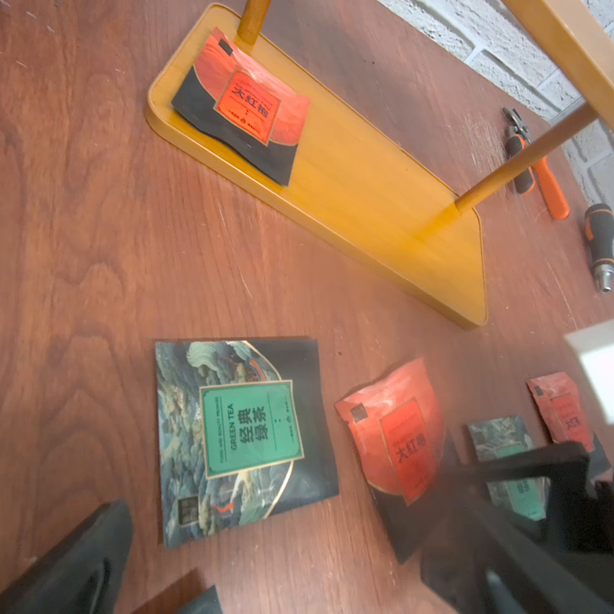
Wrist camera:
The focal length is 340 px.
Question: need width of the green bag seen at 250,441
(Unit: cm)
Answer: 8.7

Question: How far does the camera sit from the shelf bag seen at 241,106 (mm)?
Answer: 224

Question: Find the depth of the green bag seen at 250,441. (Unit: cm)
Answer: 16.5

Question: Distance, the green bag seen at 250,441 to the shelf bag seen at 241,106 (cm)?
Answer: 19.4

